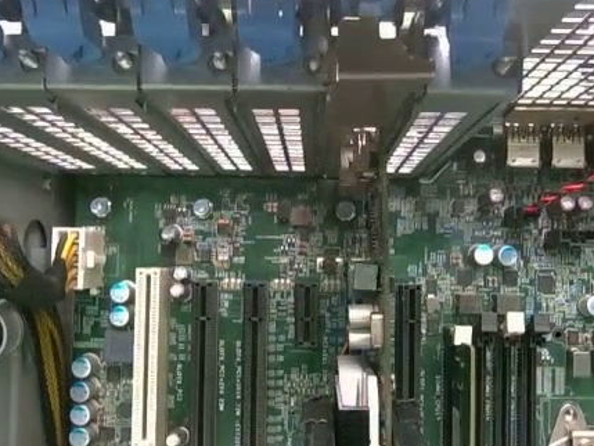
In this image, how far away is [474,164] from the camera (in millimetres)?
222

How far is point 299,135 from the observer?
0.157 m

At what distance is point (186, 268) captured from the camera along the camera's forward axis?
0.218 meters

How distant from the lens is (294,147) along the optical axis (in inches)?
6.83

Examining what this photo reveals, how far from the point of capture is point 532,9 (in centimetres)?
11.5

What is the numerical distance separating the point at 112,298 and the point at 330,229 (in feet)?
0.296

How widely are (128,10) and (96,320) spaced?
0.473 ft

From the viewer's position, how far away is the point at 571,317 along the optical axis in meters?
0.216

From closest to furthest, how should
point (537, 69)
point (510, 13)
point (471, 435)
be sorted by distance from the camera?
point (510, 13) → point (537, 69) → point (471, 435)

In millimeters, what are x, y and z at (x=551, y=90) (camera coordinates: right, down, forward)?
(82, -42, 171)

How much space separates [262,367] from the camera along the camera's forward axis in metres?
0.215

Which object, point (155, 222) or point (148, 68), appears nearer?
point (148, 68)

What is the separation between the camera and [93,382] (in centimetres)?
21.9

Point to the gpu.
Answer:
(363, 317)

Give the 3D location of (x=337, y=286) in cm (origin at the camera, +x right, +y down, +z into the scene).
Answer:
(1.6, 2.6, 22.1)

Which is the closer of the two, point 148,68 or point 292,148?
point 148,68

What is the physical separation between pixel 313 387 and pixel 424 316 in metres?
0.053

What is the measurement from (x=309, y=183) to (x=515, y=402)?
0.122 meters

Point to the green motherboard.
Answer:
(261, 248)
